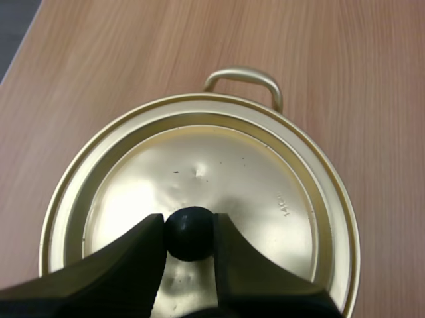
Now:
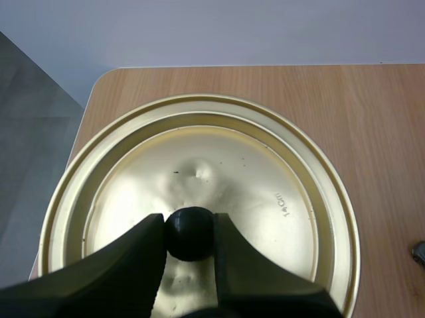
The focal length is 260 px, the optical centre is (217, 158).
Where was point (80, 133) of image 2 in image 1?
[31, 32]
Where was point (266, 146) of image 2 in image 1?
moved
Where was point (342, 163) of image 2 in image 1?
[408, 134]
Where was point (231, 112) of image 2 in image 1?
moved
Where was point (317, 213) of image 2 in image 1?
moved
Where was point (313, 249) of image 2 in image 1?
moved
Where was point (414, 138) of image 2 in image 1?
out of view
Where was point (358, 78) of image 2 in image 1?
out of view
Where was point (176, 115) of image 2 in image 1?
moved
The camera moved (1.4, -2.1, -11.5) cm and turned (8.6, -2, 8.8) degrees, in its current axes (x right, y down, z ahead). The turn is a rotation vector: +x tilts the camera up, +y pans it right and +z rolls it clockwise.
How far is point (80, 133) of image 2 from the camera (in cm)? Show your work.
Match in image 1: (31, 32)
Lens distortion: small
Corrected for the turn = (31, 32) rotated by (-8.6, 2, -8.8) degrees = (40, 106)
Shift in x = 40 - 80 = -40 px
Pixels from centre = 40 - 217 = -177 px
Depth = (focal length × move right - pixels from centre × move ahead) / shift = (260 × 1.4 - (-177) × (-11.5)) / (-40) = (364 - 2035.5) / (-40) = -1671.5 / (-40) = 41.8 cm
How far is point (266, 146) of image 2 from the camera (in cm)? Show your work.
Match in image 1: it moved, so can't triangulate
Depth ≈ 15.7 cm
